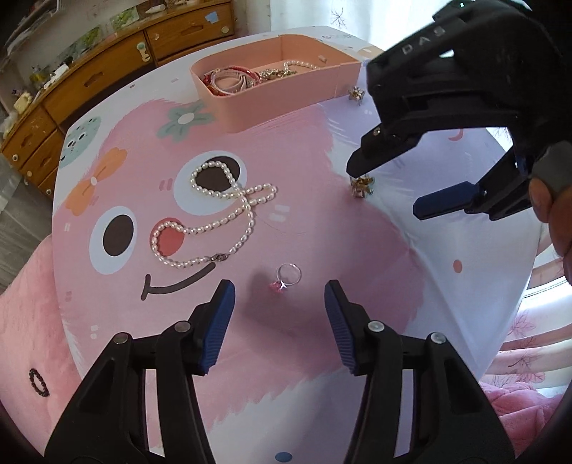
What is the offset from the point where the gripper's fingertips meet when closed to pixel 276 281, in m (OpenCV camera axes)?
(-0.003, 0.005, 0.018)

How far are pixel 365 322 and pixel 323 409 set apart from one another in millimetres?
94

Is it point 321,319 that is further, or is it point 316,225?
point 316,225

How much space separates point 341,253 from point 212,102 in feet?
0.59

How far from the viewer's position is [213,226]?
0.16m

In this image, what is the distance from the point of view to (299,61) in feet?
0.89

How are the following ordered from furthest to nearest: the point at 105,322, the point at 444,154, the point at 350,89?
the point at 350,89 → the point at 444,154 → the point at 105,322

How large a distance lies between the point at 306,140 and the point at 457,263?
18.5 centimetres

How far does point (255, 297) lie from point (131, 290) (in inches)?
4.15

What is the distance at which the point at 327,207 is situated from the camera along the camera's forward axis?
0.17 m

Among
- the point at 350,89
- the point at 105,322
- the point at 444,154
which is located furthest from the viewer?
the point at 350,89

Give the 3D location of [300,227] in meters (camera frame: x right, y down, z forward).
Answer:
(0.015, 0.002, 0.164)

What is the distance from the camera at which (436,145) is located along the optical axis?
0.20 m

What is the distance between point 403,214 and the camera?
168 millimetres

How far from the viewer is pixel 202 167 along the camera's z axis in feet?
0.61

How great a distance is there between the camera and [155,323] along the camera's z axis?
134 millimetres

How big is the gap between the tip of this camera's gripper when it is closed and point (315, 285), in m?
0.03

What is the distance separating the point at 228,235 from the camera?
162mm

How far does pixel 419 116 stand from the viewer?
0.230ft

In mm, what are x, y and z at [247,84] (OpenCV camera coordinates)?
(-39, -168, 224)

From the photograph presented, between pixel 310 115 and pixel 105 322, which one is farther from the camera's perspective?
pixel 310 115

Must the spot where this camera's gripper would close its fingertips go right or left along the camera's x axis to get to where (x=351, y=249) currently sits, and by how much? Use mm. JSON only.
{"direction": "right", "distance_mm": 52}

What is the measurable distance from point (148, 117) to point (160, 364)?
0.29 m

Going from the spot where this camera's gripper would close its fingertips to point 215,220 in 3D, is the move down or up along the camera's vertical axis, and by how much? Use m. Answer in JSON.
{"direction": "up", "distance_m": 0.038}

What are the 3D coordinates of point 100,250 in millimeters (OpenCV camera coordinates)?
(-172, 25, 157)

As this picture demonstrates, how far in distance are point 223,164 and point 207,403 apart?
195 mm

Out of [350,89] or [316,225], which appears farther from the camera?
[350,89]
